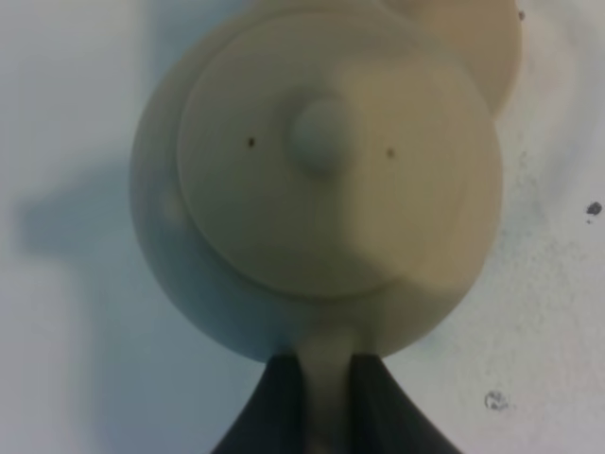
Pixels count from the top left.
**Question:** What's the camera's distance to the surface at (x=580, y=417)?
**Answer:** 18.4 cm or so.

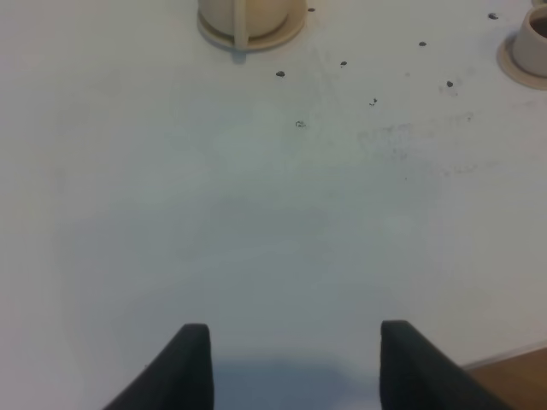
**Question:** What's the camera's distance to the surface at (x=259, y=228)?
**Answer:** 33.5 cm or so.

